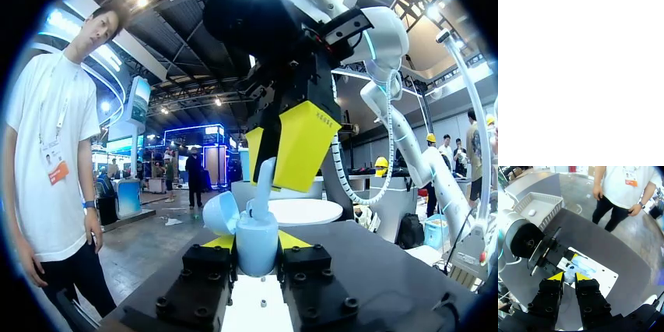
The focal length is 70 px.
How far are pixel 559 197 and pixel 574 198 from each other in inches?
51.68

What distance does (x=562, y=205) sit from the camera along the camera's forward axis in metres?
1.257

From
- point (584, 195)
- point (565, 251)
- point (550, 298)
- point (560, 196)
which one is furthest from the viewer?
point (584, 195)

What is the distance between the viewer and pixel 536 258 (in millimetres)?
130

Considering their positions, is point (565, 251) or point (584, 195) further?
point (584, 195)

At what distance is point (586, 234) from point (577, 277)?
0.301m

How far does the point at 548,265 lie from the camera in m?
0.141

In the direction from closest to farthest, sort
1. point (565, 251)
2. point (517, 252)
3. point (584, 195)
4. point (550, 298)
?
point (550, 298), point (517, 252), point (565, 251), point (584, 195)

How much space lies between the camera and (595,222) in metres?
1.023

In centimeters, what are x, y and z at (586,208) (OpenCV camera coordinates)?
(12.7, -81.7, 130.6)

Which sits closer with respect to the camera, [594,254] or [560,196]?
[594,254]

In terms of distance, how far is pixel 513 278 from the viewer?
0.891 feet

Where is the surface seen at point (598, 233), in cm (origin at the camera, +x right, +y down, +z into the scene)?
(9.5, -8.1, 38.0)

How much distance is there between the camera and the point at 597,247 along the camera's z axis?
362 millimetres

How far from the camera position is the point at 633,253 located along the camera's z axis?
1.232 ft

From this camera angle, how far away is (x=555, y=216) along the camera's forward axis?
0.380 m

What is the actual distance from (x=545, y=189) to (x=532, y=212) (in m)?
0.652

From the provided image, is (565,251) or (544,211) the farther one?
(544,211)

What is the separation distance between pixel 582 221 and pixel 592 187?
1970mm

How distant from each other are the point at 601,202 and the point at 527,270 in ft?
2.554

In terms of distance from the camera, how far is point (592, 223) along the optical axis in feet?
1.283

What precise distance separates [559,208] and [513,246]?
378mm

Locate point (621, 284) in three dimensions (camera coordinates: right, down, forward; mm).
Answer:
(236, 198, 331)
